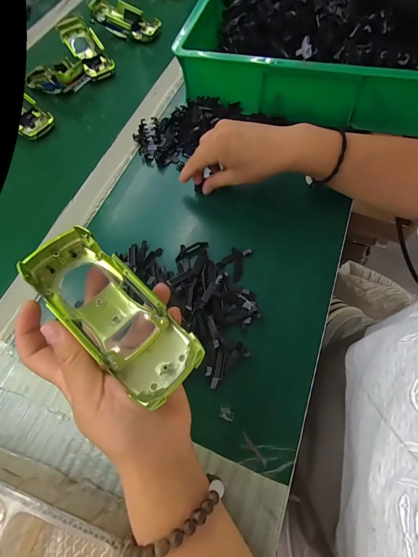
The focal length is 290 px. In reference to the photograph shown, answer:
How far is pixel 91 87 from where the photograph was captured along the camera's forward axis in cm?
50.4

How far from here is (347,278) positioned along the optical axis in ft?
2.140

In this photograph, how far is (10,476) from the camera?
0.210 m

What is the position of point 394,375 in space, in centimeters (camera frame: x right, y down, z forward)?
(13.7, 7.2, 21.2)

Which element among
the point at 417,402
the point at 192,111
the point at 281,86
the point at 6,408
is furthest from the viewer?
the point at 192,111

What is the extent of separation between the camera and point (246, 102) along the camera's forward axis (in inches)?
15.86

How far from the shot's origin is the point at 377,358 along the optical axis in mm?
241

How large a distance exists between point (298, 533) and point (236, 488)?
0.203 m

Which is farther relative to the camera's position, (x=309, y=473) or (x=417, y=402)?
(x=309, y=473)

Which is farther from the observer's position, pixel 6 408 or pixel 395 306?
pixel 395 306

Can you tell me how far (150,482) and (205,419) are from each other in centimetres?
9.0

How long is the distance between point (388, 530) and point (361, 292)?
532 millimetres

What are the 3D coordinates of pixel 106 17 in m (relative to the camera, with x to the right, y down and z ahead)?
(-0.190, -0.484, 0.532)

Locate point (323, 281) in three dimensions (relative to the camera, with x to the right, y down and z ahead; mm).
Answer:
(126, 3, 315)

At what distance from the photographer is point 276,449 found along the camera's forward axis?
9.58 inches

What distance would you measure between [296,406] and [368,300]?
456 mm

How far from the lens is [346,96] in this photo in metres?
0.355

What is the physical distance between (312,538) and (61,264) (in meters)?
0.398

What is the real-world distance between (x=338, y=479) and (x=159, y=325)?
26.3 centimetres

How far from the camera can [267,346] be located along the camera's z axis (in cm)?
28.0

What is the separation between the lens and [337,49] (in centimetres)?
38.1

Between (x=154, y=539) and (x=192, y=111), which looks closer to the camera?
(x=154, y=539)

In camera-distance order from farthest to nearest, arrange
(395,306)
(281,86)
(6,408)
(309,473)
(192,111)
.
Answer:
(395,306) → (192,111) → (281,86) → (309,473) → (6,408)
